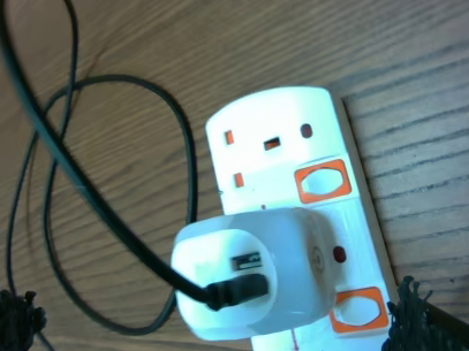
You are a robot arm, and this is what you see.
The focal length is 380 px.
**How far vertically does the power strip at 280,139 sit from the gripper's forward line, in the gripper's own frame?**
1.5 centimetres up

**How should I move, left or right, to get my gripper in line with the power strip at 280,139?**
right

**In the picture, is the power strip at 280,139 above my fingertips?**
yes

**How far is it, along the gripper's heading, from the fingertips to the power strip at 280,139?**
about 9.2 centimetres

